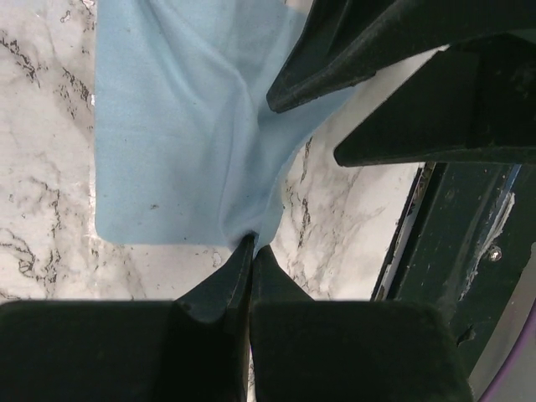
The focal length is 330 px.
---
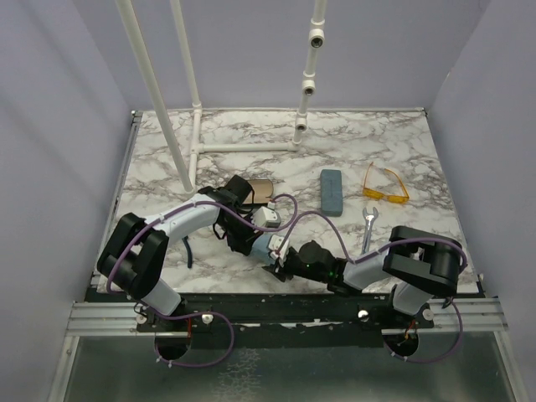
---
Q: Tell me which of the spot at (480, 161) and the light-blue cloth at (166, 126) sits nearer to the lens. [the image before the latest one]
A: the spot at (480, 161)
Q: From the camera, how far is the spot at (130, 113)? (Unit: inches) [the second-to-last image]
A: 5.5 inches
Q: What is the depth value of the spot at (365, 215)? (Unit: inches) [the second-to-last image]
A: 7.9 inches
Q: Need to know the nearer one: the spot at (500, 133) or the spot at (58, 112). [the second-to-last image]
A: the spot at (500, 133)
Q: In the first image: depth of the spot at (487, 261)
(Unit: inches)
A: 9.9 inches
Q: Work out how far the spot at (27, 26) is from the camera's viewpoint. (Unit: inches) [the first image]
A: 4.7 inches
